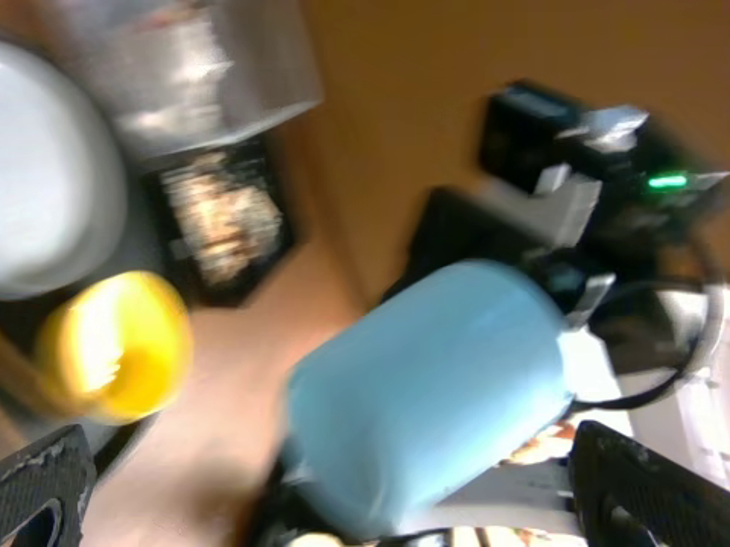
Would you say the spot at pixel [452, 386] or the spot at pixel [37, 407] is farther from the camera?
=> spot at pixel [37, 407]
Which would the camera see as farther away: the spot at pixel [426, 50] or the spot at pixel [356, 227]?
=> spot at pixel [356, 227]
Distance of the spot at pixel [356, 227] relative to the spot at pixel [517, 298]? In mm, please. Number only.
=> 802
Assess if the spot at pixel [612, 233] is at a larger distance from the camera than the spot at pixel [298, 154]. Answer yes or no.
=> no
How far is it from the spot at pixel [612, 233] over to the spot at pixel [37, 407]? In mm, please. Number only.
=> 410
If I'm looking through this camera, how far away is the spot at pixel [517, 298]? In mm, please. Number only.
=> 187
Tell me the distance between the spot at pixel [452, 386] and the spot at pixel [426, 50]. In mm, please. Number only.
=> 753
